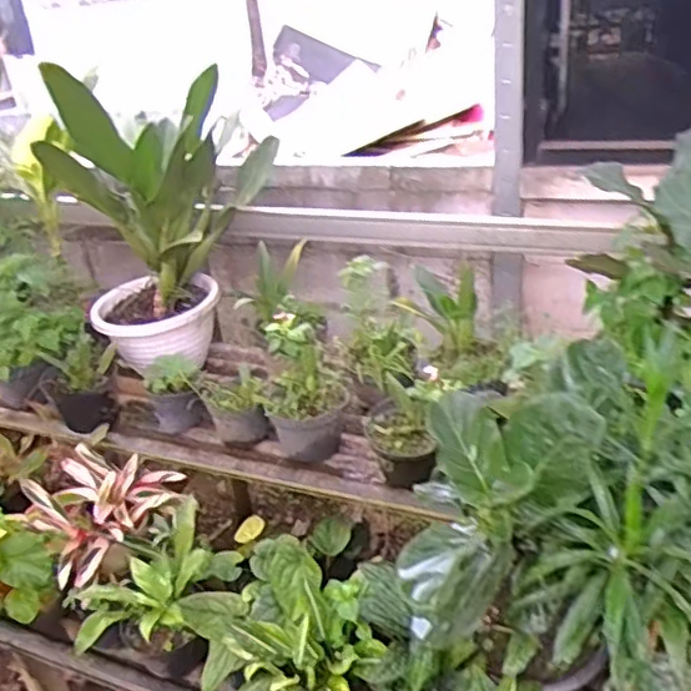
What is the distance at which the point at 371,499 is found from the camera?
1.470 m

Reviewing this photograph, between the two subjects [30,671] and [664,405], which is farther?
[30,671]

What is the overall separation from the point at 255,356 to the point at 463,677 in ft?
3.602

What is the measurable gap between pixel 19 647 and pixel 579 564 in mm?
1326

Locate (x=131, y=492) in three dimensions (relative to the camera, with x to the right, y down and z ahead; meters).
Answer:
(-0.489, 0.335, 1.678)

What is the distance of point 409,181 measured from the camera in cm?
203.6

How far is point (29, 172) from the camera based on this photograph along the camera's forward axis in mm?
1691

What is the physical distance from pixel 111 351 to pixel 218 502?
0.933 metres

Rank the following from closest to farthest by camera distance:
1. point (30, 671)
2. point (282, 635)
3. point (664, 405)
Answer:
point (664, 405) < point (282, 635) < point (30, 671)

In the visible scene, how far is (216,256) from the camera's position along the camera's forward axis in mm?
2344

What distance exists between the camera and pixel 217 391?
5.332 feet

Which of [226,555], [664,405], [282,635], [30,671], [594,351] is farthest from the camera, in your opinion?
[30,671]

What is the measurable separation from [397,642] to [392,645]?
1.0cm

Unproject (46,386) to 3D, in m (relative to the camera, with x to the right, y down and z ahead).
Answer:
(-0.709, 0.096, 1.741)

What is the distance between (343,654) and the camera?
1302mm

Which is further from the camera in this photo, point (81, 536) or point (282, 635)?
point (81, 536)

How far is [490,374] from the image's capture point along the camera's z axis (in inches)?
59.95

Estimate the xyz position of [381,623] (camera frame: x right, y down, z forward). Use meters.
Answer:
(0.062, 0.487, 1.287)

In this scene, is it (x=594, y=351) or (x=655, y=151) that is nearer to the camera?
(x=594, y=351)

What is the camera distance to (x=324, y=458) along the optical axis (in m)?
1.596

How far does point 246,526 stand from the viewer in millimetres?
1573

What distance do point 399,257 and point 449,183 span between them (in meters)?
0.271

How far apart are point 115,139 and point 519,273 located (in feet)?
3.724
